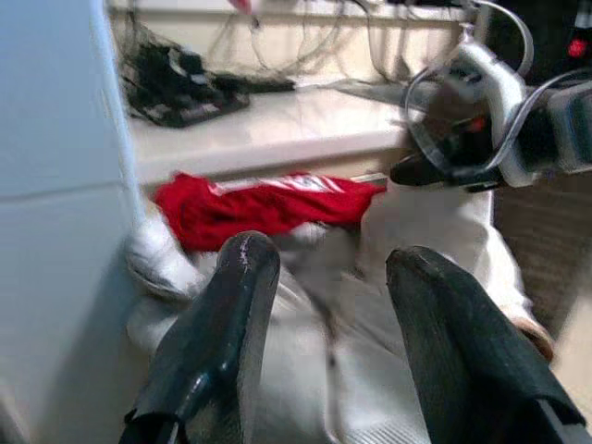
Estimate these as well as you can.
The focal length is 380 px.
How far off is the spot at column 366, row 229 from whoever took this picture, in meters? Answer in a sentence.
The range from the camera to the spot at column 366, row 229 is 0.409 m.
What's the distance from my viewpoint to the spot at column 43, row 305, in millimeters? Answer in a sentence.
Seen from the camera, the spot at column 43, row 305 lies at a depth of 306 mm.
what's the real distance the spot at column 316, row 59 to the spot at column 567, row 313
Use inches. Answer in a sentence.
In the real scene, the spot at column 316, row 59 and the spot at column 567, row 313 are separated by 34.3 in, point to point.
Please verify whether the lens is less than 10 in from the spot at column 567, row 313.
no
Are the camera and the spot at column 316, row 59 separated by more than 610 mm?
yes
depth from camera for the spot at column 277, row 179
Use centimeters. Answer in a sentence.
The camera is separated from the spot at column 277, row 179 by 45.9 cm.
